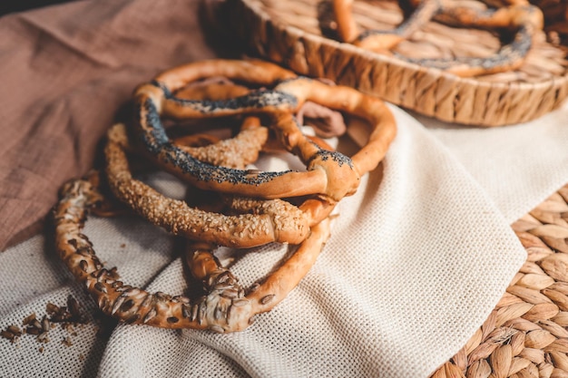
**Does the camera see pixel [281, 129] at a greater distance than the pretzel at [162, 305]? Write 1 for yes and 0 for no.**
1

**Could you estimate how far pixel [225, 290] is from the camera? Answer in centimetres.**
Its depth is about 33.2 cm.

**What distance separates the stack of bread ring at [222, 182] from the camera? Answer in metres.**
The depth is 0.350 m.

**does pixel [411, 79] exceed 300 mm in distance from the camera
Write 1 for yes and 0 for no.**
1

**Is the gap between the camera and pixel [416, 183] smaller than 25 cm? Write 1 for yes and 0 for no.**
0

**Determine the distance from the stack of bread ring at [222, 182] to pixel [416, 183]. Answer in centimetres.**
Close to 13.0 cm.

